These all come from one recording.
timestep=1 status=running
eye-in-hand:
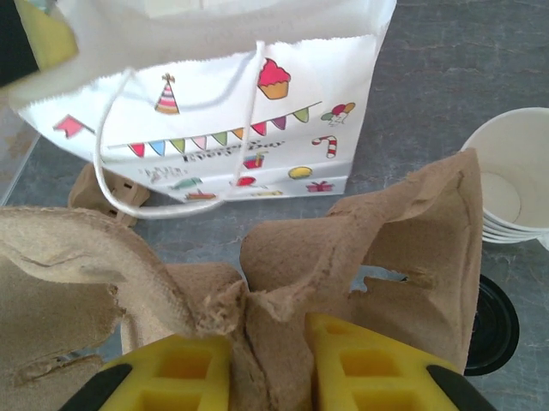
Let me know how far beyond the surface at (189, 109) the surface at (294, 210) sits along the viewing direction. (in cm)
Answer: Along the optical axis, the surface at (294, 210) is offset behind the surface at (189, 109) by 23.4 cm.
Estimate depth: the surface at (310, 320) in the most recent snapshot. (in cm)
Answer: The surface at (310, 320) in the most recent snapshot is at a depth of 8.3 cm.
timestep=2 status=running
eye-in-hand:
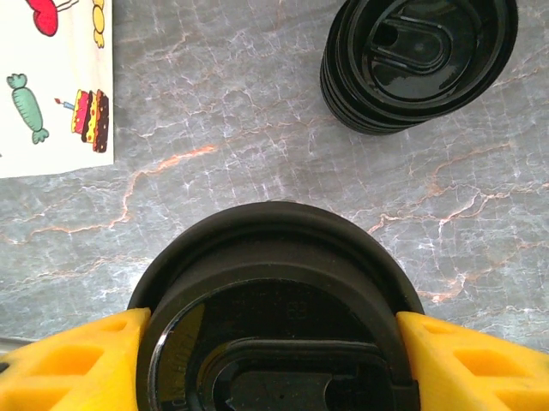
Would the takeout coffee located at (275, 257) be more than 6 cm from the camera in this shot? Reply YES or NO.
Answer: YES.
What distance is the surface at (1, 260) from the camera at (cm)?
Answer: Seen from the camera, the surface at (1, 260) lies at a depth of 31.6 cm.
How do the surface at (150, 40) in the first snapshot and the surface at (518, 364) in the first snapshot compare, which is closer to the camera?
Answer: Of the surface at (150, 40) in the first snapshot and the surface at (518, 364) in the first snapshot, the lower depth value goes to the surface at (150, 40) in the first snapshot.
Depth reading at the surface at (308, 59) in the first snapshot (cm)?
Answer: Measured from the camera, the surface at (308, 59) in the first snapshot is 18.8 cm away.
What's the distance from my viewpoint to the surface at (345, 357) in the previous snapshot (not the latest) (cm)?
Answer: Relative to the camera, the surface at (345, 357) in the previous snapshot (not the latest) sits at a depth of 6.9 cm.
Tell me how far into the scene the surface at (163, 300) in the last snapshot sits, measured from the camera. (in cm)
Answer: The depth of the surface at (163, 300) in the last snapshot is 8.1 cm.
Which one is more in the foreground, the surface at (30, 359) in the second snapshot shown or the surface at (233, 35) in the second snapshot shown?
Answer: Measured from the camera, the closer of the surface at (30, 359) in the second snapshot shown and the surface at (233, 35) in the second snapshot shown is the surface at (30, 359) in the second snapshot shown.
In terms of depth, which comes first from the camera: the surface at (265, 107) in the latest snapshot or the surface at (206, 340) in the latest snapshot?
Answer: Between the surface at (265, 107) in the latest snapshot and the surface at (206, 340) in the latest snapshot, the one closer to the camera is the surface at (206, 340) in the latest snapshot.
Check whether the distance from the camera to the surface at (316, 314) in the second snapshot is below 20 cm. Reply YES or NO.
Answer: YES.
